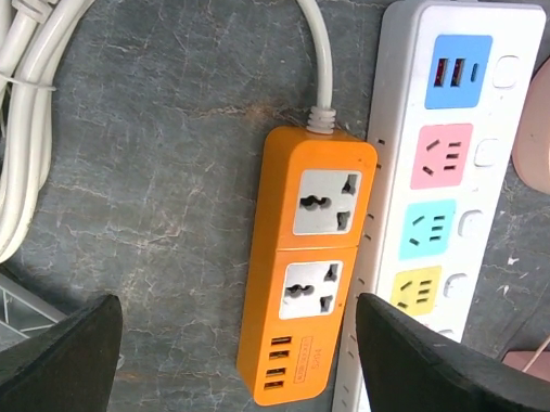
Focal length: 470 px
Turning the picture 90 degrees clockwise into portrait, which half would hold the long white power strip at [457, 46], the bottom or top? bottom
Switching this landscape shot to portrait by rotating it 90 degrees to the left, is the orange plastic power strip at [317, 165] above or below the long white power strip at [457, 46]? below
